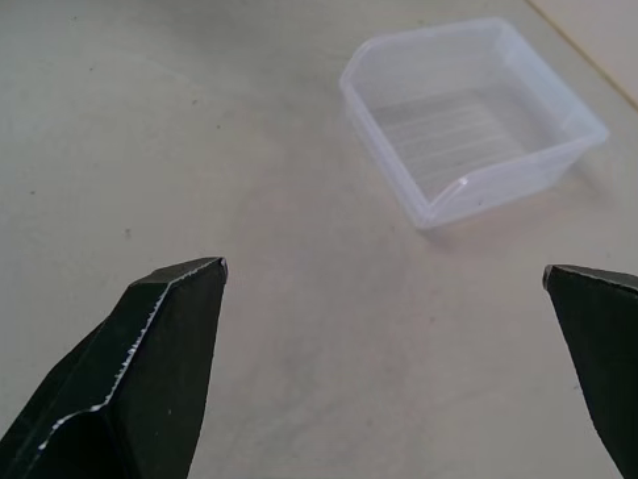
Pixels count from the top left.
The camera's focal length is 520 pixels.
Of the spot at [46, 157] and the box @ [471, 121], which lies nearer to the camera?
the spot at [46, 157]

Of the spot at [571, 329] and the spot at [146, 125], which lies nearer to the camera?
the spot at [571, 329]

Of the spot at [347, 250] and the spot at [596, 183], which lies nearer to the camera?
the spot at [347, 250]

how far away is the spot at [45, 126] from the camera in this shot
10.4 inches

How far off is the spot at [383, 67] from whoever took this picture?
11.1 inches

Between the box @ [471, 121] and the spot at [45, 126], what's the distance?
9.1 inches

